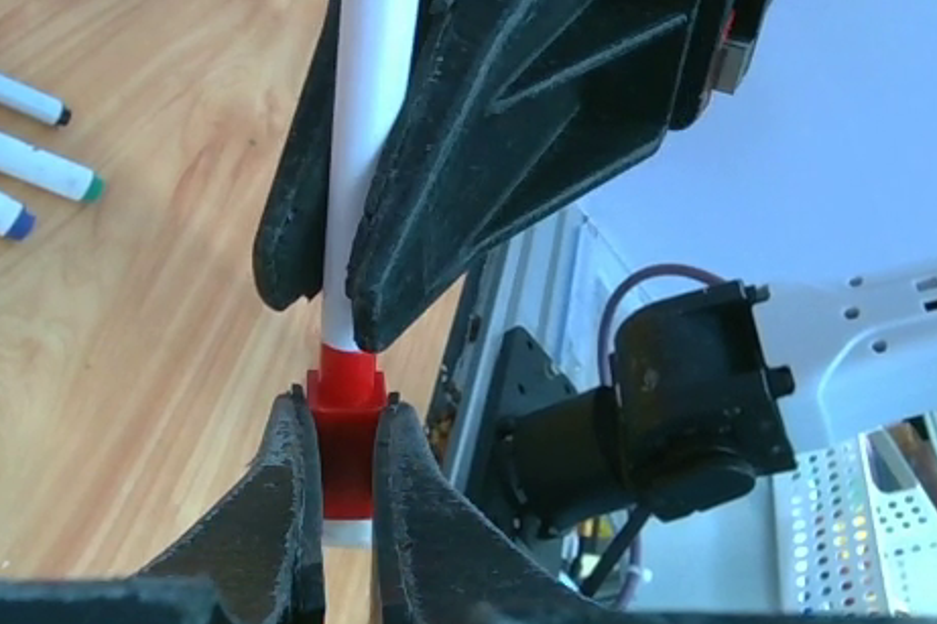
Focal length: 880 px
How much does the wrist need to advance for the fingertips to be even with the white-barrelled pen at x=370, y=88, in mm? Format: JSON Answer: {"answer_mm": 14}
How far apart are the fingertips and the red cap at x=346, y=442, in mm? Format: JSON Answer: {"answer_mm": 18}
